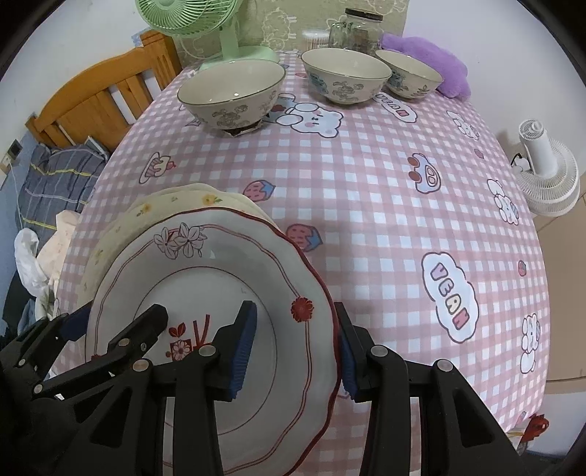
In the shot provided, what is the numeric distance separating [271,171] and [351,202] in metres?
0.087

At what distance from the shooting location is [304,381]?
0.303ft

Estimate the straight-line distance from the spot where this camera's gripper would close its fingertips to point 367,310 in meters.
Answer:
0.075

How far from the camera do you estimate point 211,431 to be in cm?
4.4

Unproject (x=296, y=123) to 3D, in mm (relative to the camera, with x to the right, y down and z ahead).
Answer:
(6, -162, 256)

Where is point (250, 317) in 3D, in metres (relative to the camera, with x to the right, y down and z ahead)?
(-0.020, 0.032, 0.105)

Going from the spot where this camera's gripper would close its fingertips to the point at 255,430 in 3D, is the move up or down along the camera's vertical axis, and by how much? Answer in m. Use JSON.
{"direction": "down", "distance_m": 0.059}

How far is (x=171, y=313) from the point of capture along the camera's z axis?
0.132 meters

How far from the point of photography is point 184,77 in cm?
34.0

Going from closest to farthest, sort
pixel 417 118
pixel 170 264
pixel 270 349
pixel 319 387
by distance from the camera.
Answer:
pixel 319 387, pixel 270 349, pixel 170 264, pixel 417 118

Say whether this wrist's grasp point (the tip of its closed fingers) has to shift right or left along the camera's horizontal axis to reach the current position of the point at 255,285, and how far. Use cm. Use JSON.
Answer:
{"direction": "left", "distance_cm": 2.1}

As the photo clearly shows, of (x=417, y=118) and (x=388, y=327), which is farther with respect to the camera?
(x=417, y=118)

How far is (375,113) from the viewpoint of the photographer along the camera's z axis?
0.269 metres

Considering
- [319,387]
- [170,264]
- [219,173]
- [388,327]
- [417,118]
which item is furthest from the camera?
[417,118]

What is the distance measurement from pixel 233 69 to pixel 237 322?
0.997 feet

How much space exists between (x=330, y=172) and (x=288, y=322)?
0.170m

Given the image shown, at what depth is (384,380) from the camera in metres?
0.061

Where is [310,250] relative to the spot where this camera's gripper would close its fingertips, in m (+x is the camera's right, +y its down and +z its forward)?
(0.016, -0.037, 0.062)

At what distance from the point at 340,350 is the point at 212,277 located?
0.292ft

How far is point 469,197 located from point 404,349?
0.208 metres

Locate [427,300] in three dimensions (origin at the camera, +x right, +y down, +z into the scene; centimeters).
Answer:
(12.3, 4.5, 17.3)

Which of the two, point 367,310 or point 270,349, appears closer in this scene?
point 270,349

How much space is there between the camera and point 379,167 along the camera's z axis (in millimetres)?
228

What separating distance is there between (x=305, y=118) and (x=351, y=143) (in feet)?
0.243

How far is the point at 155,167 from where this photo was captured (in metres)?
0.236

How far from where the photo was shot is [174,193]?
17.0cm

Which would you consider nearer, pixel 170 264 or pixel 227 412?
pixel 227 412
